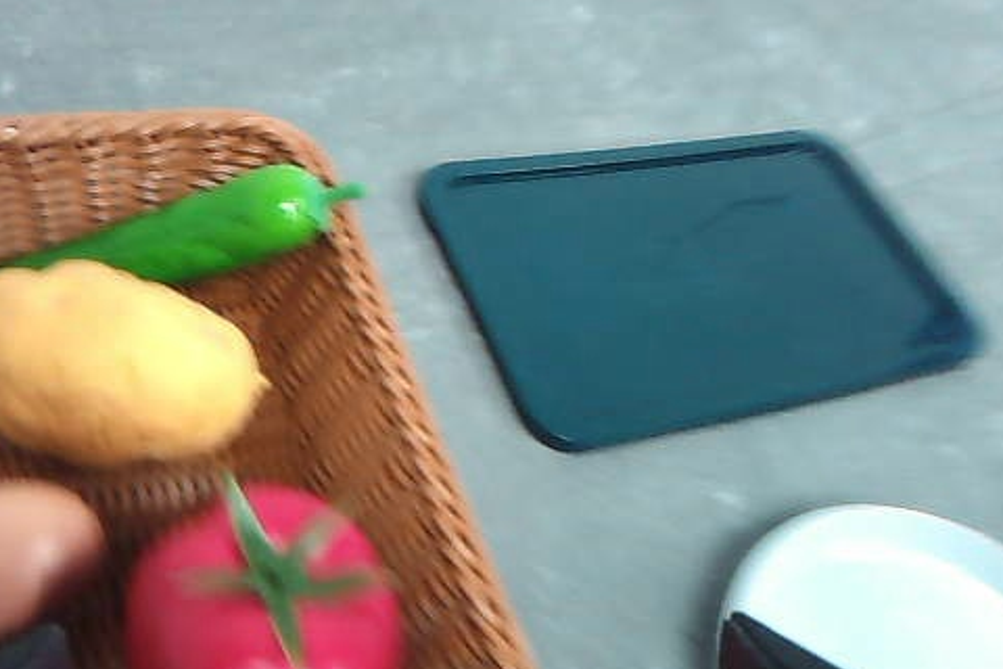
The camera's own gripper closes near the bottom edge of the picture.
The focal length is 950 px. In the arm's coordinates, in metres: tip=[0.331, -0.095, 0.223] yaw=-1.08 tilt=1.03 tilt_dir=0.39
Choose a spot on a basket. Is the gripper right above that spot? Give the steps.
Basket: pixel (425, 481)
Going straight down, the gripper lands: below the picture
Offset right in the picture ≈ 0.030 m
Offset up in the picture ≈ 0.115 m
Picture right, in the arm's axes = (cos(yaw), sin(yaw)) = (cos(-1.08), sin(-1.08)) = (0.471, -0.882)
Picture up, in the arm's axes = (-sin(yaw), cos(yaw)) = (0.882, 0.471)
Move = offset right · picture right + offset up · picture up = 0.030 · (0.471, -0.882) + 0.115 · (0.882, 0.471) = (0.116, 0.028) m
Target = tip + move = (0.331, -0.095) + (0.116, 0.028) = (0.447, -0.067) m
Distance to move = √(0.116² + 0.028²) = 0.119 m
Lined up (within 0.02 m)? 0.119 ≥ 0.02, so no
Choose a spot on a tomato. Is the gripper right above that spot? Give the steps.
Tomato: pixel (264, 636)
Going straight down, the gripper lands: below the picture
Offset right in the picture ≈ -0.016 m
Offset up in the picture ≈ 0.054 m
Picture right, in the arm's axes = (cos(yaw), sin(yaw)) = (cos(-1.08), sin(-1.08)) = (0.471, -0.882)
Picture up, in the arm's axes = (-sin(yaw), cos(yaw)) = (0.882, 0.471)
Move = offset right · picture right + offset up · picture up = -0.016 · (0.471, -0.882) + 0.054 · (0.882, 0.471) = (0.040, 0.040) m
Target = tip + move = (0.331, -0.095) + (0.040, 0.040) = (0.371, -0.055) m
Distance to move = √(0.040² + 0.040²) = 0.057 m
Lined up (within 0.02 m)? 0.057 ≥ 0.02, so no
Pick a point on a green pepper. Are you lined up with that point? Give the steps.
Green pepper: pixel (174, 237)
Going straight down, the gripper lands: below the picture
Offset right in the picture ≈ -0.061 m
Offset up in the picture ≈ 0.208 m
Picture right, in the arm's axes = (cos(yaw), sin(yaw)) = (cos(-1.08), sin(-1.08)) = (0.471, -0.882)
Picture up, in the arm's axes = (-sin(yaw), cos(yaw)) = (0.882, 0.471)
Move = offset right · picture right + offset up · picture up = -0.061 · (0.471, -0.882) + 0.208 · (0.882, 0.471) = (0.155, 0.152) m
Target = tip + move = (0.331, -0.095) + (0.155, 0.152) = (0.486, 0.057) m
Distance to move = √(0.155² + 0.152²) = 0.217 m
Lined up (within 0.02 m)? 0.217 ≥ 0.02, so no
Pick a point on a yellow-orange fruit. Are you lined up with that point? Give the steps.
Yellow-orange fruit: pixel (101, 364)
Going straight down, the gripper lands: below the picture
Offset right in the picture ≈ -0.073 m
Offset up in the picture ≈ 0.139 m
Picture right, in the arm's axes = (cos(yaw), sin(yaw)) = (cos(-1.08), sin(-1.08)) = (0.471, -0.882)
Picture up, in the arm's axes = (-sin(yaw), cos(yaw)) = (0.882, 0.471)
Move = offset right · picture right + offset up · picture up = -0.073 · (0.471, -0.882) + 0.139 · (0.882, 0.471) = (0.088, 0.130) m
Target = tip + move = (0.331, -0.095) + (0.088, 0.130) = (0.419, 0.035) m
Distance to move = √(0.088² + 0.130²) = 0.157 m
Lined up (within 0.02 m)? 0.157 ≥ 0.02, so no
